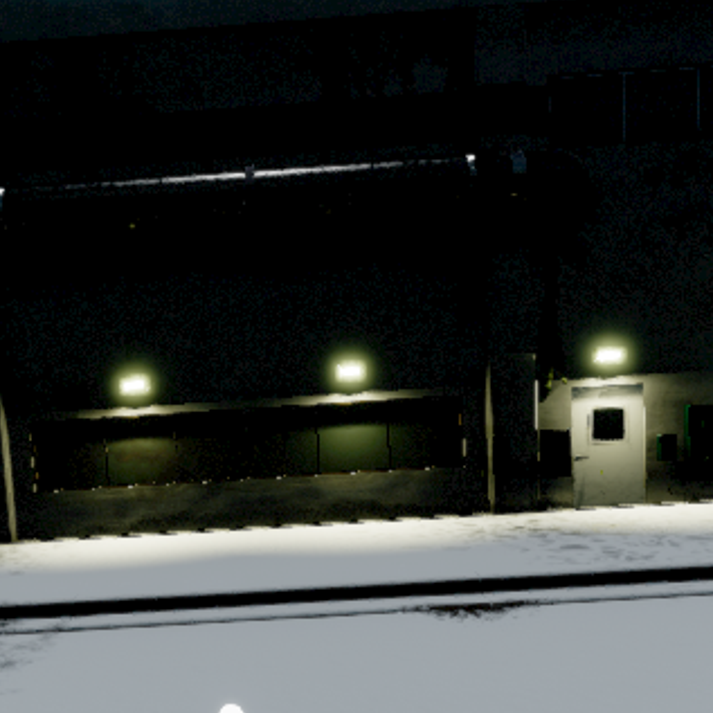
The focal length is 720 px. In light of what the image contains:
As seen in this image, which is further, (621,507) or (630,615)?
(621,507)

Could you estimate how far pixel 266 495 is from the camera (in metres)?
14.7

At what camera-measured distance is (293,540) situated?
12.0 m

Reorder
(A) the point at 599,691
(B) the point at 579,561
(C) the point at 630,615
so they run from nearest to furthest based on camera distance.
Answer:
(A) the point at 599,691
(C) the point at 630,615
(B) the point at 579,561

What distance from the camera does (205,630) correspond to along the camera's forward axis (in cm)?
753

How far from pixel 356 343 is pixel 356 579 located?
7.26 meters

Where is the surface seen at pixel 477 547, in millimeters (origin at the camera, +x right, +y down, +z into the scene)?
(1778, 2922, 10737)

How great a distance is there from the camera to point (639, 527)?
12.0m

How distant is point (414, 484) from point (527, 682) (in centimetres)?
930

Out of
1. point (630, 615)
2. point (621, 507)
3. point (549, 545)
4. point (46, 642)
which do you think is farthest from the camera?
point (621, 507)

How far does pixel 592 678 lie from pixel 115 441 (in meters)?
11.2

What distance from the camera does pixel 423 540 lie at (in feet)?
37.7

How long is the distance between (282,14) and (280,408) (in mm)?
7697

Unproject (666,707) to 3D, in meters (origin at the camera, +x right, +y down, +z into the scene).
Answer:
(2.28, 2.63, 5.30)

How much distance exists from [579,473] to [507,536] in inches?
180

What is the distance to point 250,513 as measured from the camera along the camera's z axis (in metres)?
14.7

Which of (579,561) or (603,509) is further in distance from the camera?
(603,509)

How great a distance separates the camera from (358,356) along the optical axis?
15.3 m

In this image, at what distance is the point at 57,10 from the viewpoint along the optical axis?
49.2 ft

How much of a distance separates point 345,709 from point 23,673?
3.29 metres

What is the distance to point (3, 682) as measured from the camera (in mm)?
5953

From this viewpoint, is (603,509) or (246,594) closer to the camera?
(246,594)

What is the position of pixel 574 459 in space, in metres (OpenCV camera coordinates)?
(4.47, 2.31, 15.64)
